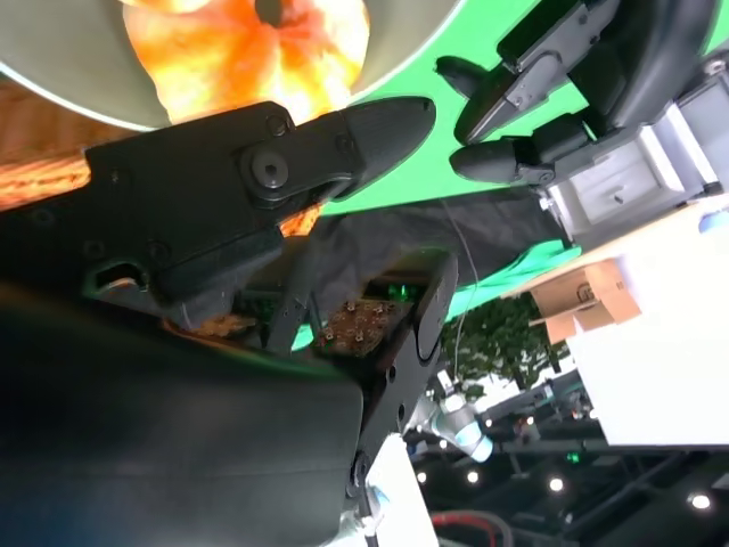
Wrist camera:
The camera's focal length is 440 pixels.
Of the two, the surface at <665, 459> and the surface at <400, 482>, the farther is the surface at <665, 459>.
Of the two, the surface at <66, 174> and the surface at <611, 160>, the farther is the surface at <611, 160>.
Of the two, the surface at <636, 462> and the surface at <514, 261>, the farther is the surface at <636, 462>.
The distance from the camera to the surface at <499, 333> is 462 cm.
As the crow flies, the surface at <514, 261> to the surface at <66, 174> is 108 cm.
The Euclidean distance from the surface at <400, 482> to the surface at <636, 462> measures 446 cm.
